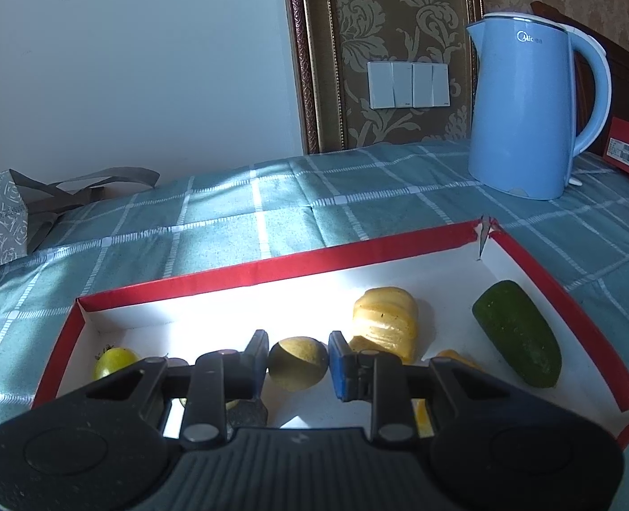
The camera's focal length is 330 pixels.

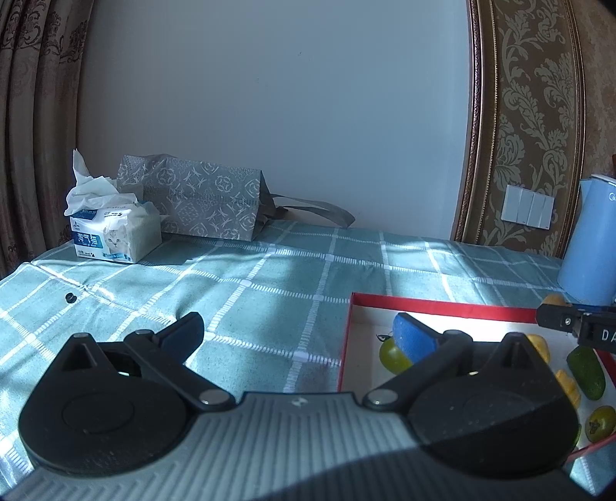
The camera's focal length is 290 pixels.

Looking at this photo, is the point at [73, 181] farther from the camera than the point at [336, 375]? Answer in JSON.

{"value": true}

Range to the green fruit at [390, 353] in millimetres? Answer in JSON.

{"value_mm": 210}

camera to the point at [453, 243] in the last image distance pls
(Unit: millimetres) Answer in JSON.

{"value_mm": 539}

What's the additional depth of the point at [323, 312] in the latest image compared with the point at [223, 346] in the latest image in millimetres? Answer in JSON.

{"value_mm": 63}

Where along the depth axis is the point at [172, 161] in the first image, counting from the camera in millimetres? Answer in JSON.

{"value_mm": 580}

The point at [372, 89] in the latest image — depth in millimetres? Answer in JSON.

{"value_mm": 600}

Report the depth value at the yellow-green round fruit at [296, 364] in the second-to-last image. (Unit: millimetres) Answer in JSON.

{"value_mm": 129}

